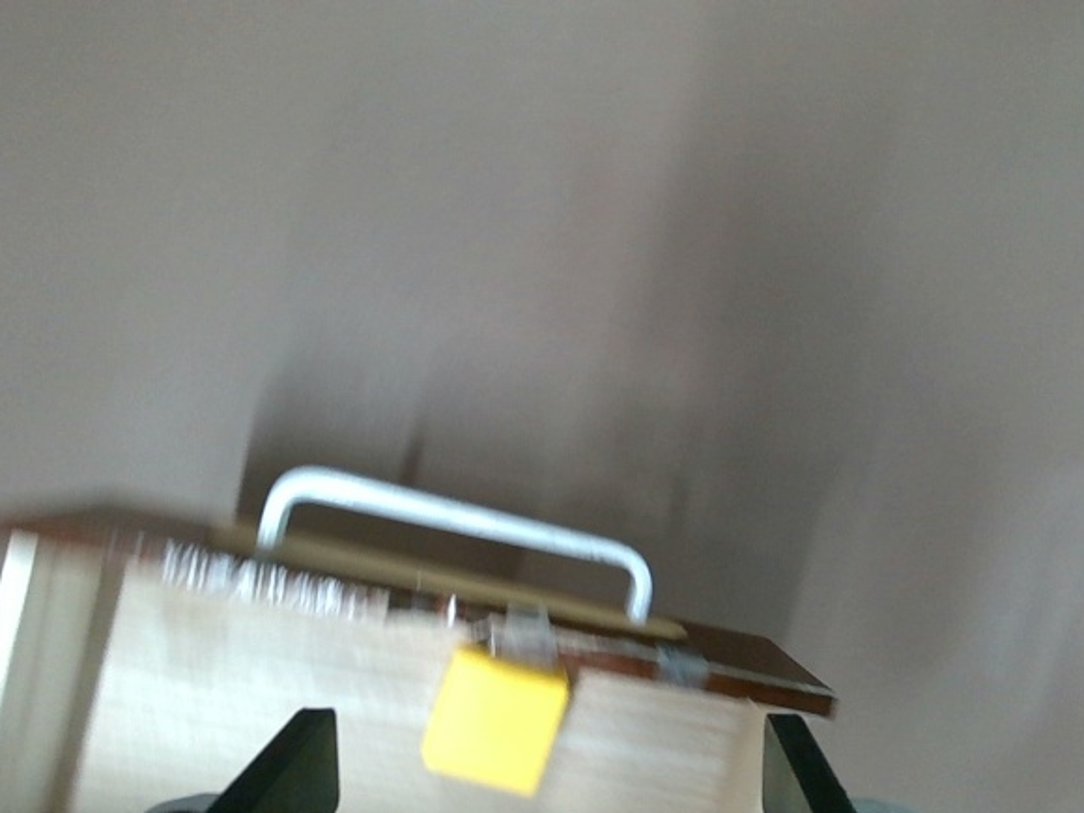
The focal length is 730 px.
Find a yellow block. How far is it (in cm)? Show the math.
Location: (499, 709)
Endpoints: (436, 703), (554, 738)
Span in the image = √((554 - 436)² + (738 - 703)²) = 123 px
True span ≈ 5.2 cm
Distance = focal length × true span / span in the image = 730 × 5.2 / 123 = 30.9 cm
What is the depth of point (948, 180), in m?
0.466
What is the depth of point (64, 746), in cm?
31.2
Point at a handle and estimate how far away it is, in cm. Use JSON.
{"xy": [303, 484], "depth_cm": 31.6}
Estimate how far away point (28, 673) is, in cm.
28.2
